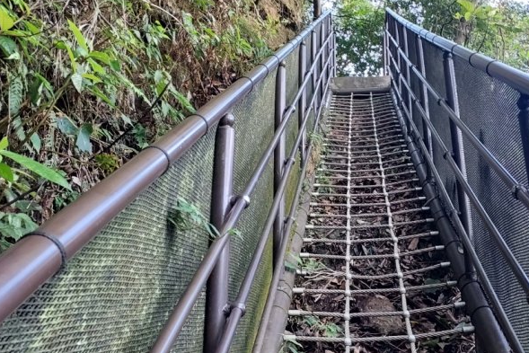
Operator: For this image, is the broad green leaf at pixel [38, 168] less than 2.9 meters away from the camera?
[1] No
[2] Yes
Robot: [2]
Operator: I'm wondering how far the spot at pixel [2, 89] is from the broad green leaf at pixel [38, 168].
[1] 0.5 meters
[2] 0.9 meters
Robot: [2]
Operator: Judge whether the spot at pixel [2, 89] lies more than 1.4 meters away from the camera.
[1] Yes
[2] No
Robot: [1]
Operator: Estimate the distance from the camera to the spot at pixel [202, 344].
[1] 2.0 meters
[2] 3.3 meters
[3] 0.7 meters
[4] 1.2 meters
Robot: [1]
